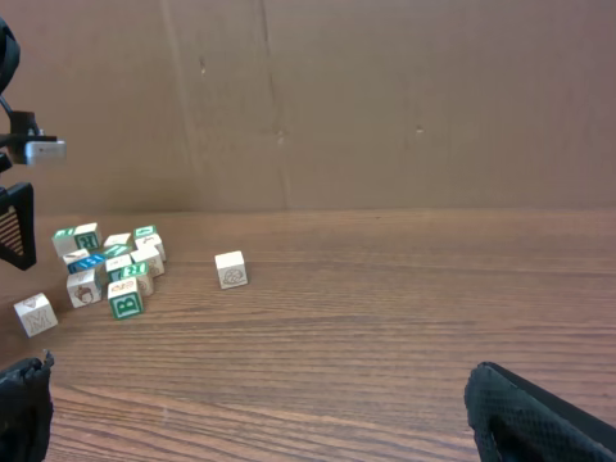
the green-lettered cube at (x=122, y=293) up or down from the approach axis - down
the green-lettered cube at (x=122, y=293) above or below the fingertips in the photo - above
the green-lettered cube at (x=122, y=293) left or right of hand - left
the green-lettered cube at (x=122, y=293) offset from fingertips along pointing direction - 29.7 centimeters
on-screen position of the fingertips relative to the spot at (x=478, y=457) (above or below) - above
